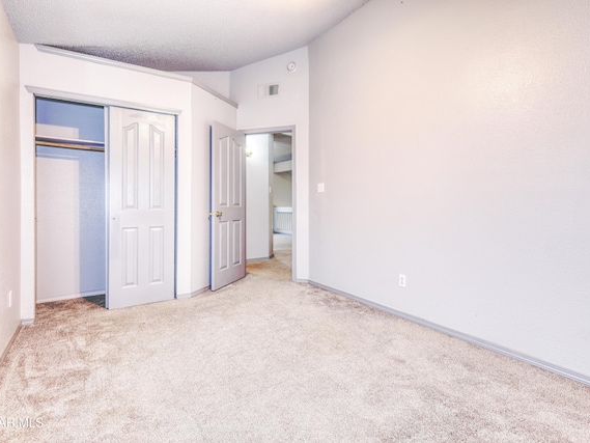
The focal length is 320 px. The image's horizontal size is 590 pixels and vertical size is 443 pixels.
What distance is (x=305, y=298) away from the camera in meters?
3.48

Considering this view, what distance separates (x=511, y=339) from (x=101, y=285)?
4016 millimetres

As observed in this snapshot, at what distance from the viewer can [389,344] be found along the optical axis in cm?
232

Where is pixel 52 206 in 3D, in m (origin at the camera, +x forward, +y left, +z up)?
(3.39, 2.54, 0.15)

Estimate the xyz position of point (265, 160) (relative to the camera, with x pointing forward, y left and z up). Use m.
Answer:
(5.99, 0.54, 1.15)

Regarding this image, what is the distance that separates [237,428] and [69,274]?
305 centimetres

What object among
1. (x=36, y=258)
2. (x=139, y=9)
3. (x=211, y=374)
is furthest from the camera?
(x=36, y=258)

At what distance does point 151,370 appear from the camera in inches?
77.5

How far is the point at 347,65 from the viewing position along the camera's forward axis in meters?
3.40

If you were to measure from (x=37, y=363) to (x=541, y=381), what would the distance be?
310 centimetres

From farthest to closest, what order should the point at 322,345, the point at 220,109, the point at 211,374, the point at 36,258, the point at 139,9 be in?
1. the point at 220,109
2. the point at 36,258
3. the point at 139,9
4. the point at 322,345
5. the point at 211,374

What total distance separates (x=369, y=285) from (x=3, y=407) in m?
2.75

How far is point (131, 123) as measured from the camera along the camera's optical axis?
3213 mm

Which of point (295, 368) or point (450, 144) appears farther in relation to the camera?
point (450, 144)

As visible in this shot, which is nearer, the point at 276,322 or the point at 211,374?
the point at 211,374

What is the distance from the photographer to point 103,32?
3085 mm

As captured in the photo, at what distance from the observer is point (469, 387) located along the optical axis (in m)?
1.75

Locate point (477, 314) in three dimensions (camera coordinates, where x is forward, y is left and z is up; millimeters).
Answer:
(2308, -1350, -689)

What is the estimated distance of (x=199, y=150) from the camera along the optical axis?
3.63 metres

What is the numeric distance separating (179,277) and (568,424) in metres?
3.28

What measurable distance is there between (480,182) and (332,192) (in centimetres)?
166

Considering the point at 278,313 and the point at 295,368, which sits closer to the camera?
the point at 295,368

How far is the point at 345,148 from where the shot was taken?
346 centimetres
